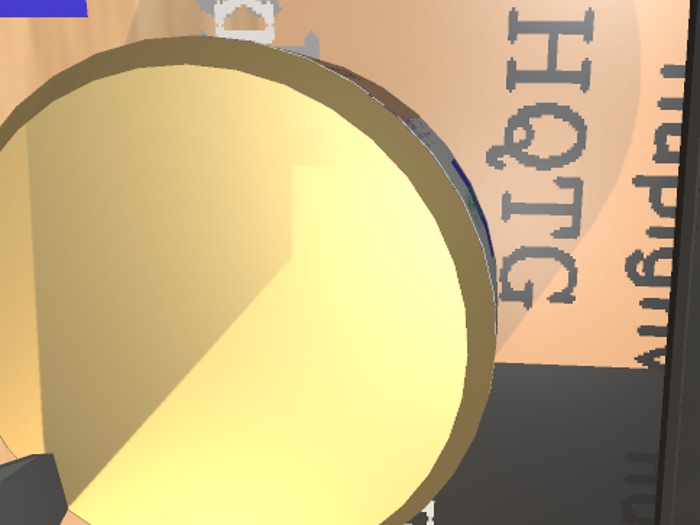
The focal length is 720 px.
[INFO] gripper centering move for the can at (227,301): Left: 0.02 meters, up: 0.03 meters.
[INFO] the point at (519,236) lateral position vs fingertips: Right: 0.02 meters.
[INFO] sideways and up-down TCP shift to the point at (355,19): Left: 0.01 meters, up: 0.07 meters.
[INFO] fingers to the point at (355,19) forward along the gripper's pointing direction: 0.04 meters.
[INFO] remaining gripper advance to the point at (519,236): 0.03 meters.
